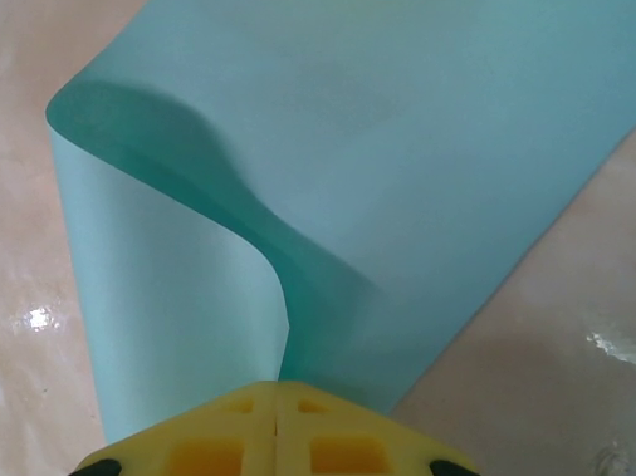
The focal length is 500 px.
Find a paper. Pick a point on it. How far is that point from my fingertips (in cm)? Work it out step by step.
Where the fingertips would meet: at (279, 406), depth ~ 9.3 cm
Paper: at (377, 113), depth ~ 9.6 cm
Forward = object depth - fingertip depth = 9.6 - 9.3 = 0.3 cm
Right of the fingertips ~ 1.9 cm
Down from the fingertips ~ -5.6 cm
Total distance = sqrt(forward**2 + right**2 + down**2) = sqrt(0.3**2 + 1.9**2 + (-5.6)**2) = 5.9 cm
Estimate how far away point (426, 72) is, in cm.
9.3
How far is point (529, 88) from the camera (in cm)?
8.7
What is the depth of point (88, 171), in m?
0.116
